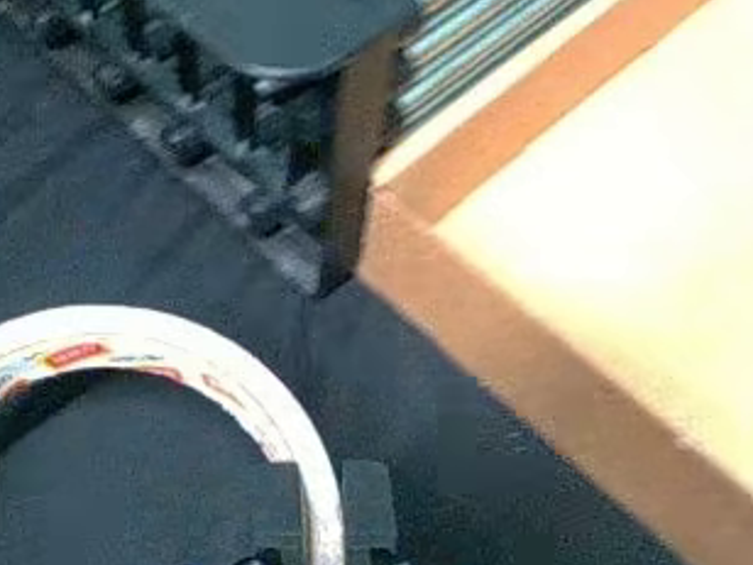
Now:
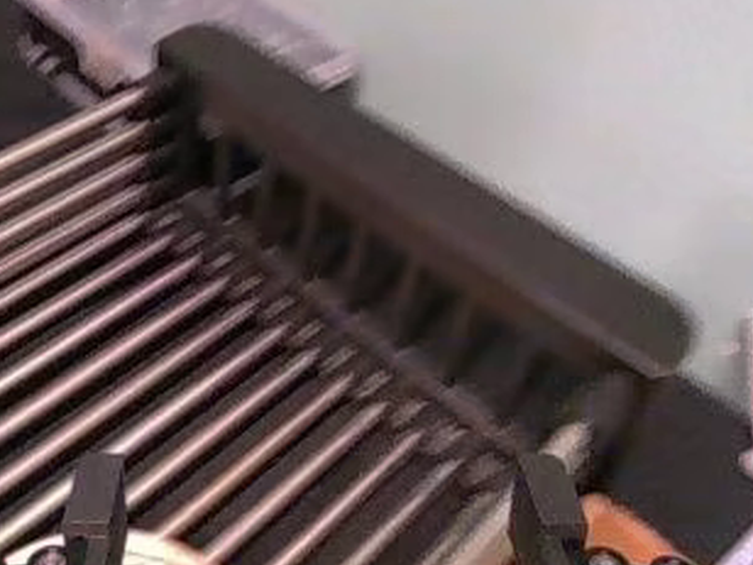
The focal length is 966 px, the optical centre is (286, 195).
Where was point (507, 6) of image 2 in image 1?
out of view
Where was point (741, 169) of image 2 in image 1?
out of view
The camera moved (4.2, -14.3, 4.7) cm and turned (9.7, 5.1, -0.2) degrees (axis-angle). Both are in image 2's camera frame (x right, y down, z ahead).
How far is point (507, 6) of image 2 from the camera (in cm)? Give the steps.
In image 1: out of view, so can't triangulate
Depth ≈ 37.6 cm
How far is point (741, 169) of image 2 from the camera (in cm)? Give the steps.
In image 1: out of view, so can't triangulate
Depth ≈ 33.3 cm
